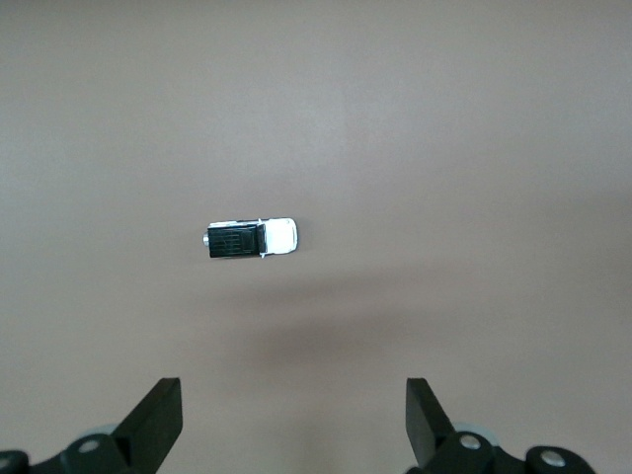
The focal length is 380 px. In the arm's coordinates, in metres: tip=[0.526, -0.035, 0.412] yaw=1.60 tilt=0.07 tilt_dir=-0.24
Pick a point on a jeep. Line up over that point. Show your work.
Jeep: at (253, 237)
Spot straight below the gripper: (317, 238)
Gap right in the picture: about -0.090 m
Gap up in the picture: about 0.011 m
Picture right, in the arm's axes = (cos(yaw), sin(yaw)) = (cos(1.60), sin(1.60)) = (-0.029, 1.000)
Picture up, in the arm's axes = (-sin(yaw), cos(yaw)) = (-1.000, -0.029)
Move = gap right * picture right + gap up * picture up = -0.090 * (-0.029, 1.000) + 0.011 * (-1.000, -0.029) = (-0.008, -0.090) m
Target = tip + move = (0.526, -0.035) + (-0.008, -0.090) = (0.518, -0.125) m
Distance to move = sqrt((-0.008)^2 + (-0.090)^2) = 0.090 m
Already lined up (within 0.02 m)? 0.090 >= 0.02, so no
